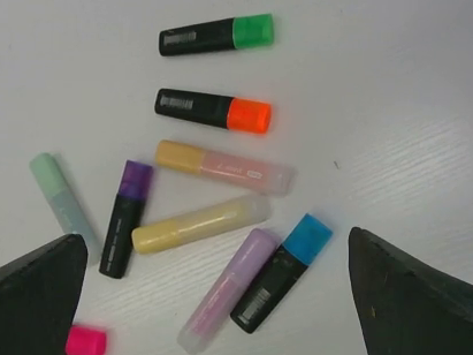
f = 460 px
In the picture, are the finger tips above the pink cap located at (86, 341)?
Yes.
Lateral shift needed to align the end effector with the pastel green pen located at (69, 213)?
Left by 5.7 inches.
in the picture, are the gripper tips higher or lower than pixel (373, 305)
Higher.
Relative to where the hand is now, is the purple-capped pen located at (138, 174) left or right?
Left.
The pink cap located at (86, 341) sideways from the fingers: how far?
Left by 4.8 inches.
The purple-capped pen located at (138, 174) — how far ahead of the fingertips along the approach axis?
Approximately 7.1 inches.
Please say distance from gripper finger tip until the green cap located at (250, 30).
Approximately 10.8 inches.
